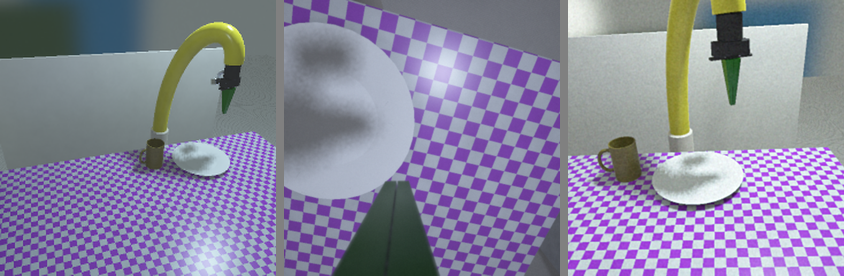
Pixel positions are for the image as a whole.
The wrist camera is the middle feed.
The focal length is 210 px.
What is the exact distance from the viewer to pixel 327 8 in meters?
0.255

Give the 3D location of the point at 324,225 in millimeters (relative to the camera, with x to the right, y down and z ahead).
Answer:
(-165, 148, 352)

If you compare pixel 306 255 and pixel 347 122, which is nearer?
pixel 347 122

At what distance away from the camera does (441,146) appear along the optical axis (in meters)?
0.326

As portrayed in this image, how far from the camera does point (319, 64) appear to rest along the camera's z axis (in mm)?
269

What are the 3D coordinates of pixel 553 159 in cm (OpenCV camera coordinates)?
(20.4, 3.3, 34.9)

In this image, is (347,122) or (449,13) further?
(449,13)

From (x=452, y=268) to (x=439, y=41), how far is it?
1.280ft

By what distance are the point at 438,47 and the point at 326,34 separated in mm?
139

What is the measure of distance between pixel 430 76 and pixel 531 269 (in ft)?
6.422

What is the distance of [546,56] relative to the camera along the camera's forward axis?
3.947 ft

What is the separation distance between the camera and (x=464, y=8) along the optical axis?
1.090 m

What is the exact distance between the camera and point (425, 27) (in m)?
0.273

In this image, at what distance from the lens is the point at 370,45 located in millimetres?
258

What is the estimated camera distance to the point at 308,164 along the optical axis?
1.014 ft

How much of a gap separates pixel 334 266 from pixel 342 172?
19.9 cm

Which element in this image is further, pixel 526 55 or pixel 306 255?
pixel 306 255

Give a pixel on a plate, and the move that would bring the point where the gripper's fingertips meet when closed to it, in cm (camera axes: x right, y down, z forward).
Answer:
(322,111), offset (-12.4, -6.5, 17.1)
